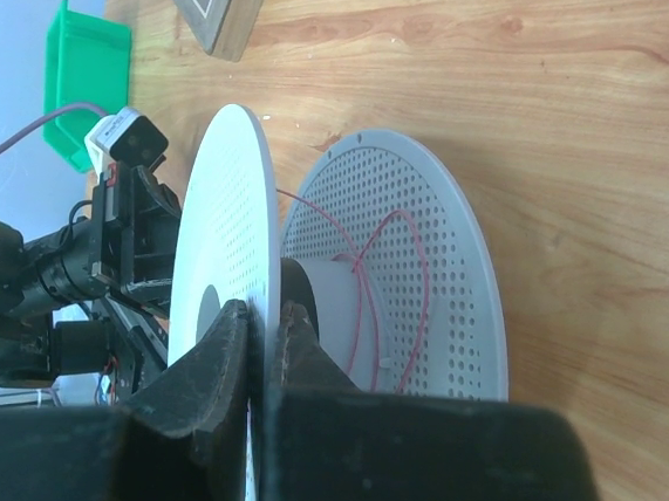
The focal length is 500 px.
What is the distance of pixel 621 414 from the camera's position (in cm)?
16.4

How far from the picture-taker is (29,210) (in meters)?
0.745

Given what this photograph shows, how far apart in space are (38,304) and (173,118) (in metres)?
0.212

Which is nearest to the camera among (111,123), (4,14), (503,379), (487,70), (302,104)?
(503,379)

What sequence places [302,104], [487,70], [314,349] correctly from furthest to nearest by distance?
1. [302,104]
2. [487,70]
3. [314,349]

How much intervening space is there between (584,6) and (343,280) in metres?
0.128

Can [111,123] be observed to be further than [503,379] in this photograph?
Yes

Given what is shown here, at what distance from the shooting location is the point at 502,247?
0.197 metres

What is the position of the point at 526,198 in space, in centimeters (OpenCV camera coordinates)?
(6.9, -1.9, 19.1)

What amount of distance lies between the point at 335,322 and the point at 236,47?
0.811ft

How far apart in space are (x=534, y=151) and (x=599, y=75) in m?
0.030

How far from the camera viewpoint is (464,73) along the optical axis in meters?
0.212

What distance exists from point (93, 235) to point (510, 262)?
26.0cm

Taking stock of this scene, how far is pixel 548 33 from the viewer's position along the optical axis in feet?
0.609

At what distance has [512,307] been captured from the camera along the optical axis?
193 mm

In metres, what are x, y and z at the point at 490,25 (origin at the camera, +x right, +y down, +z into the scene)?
(0.060, -0.088, 0.203)

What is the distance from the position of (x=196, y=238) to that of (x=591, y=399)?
6.76 inches

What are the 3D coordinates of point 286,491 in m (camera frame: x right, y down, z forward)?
(-0.003, 0.014, 0.030)

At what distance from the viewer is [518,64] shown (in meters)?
0.194

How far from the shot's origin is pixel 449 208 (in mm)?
171

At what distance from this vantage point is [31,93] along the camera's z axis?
2.290 feet

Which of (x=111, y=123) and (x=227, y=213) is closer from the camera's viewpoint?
(x=227, y=213)

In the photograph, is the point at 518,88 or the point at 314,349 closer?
the point at 314,349
